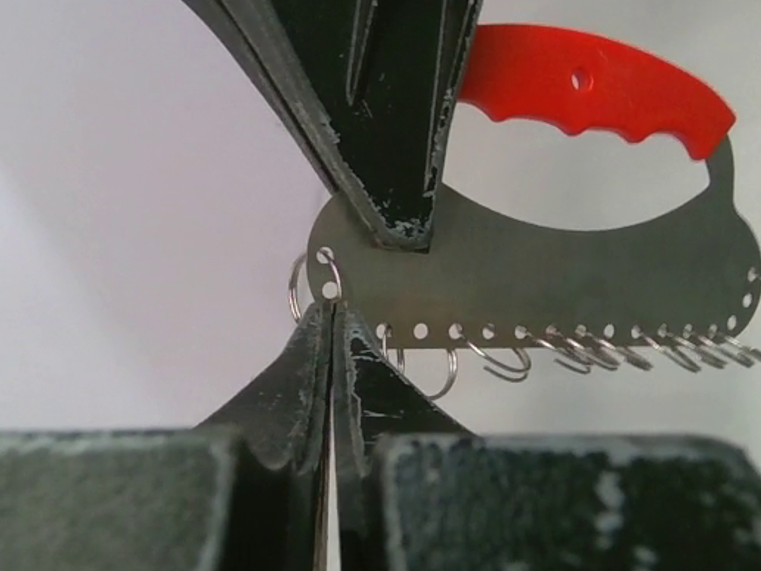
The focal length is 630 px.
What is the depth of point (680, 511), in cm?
3.1
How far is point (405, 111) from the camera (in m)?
0.146
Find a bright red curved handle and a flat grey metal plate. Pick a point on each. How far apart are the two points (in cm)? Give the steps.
Bright red curved handle: pixel (596, 90), depth ≈ 17.3 cm
Flat grey metal plate: pixel (567, 270), depth ≈ 16.8 cm
Gap in the image plane ≈ 5.0 cm
Depth gap = 17.3 - 16.8 = 0.5 cm
Total distance = √(gap in the image plane² + depth gap²) = √(5.0² + 0.5²) = 5.0 cm
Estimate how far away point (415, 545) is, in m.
0.031
